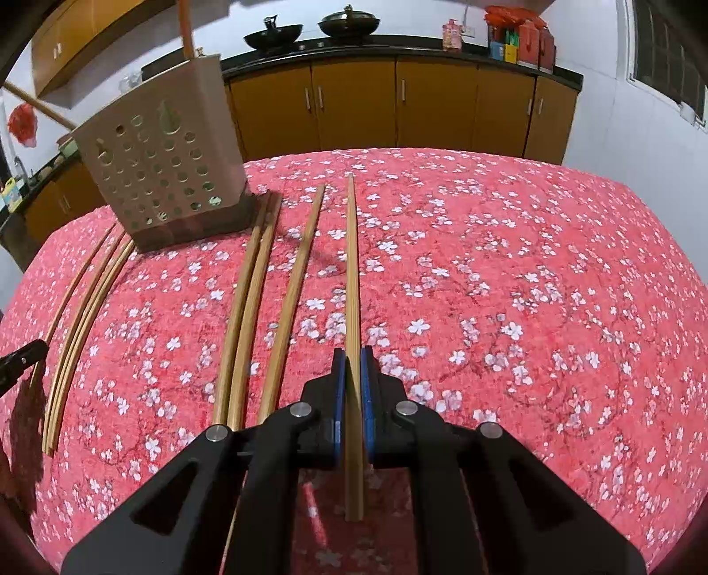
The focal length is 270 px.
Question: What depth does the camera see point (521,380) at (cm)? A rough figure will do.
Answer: ~12 centimeters.

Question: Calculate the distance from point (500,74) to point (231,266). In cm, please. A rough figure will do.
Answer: ~153 centimeters.

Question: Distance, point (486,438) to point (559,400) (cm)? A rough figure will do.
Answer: ~9 centimeters.

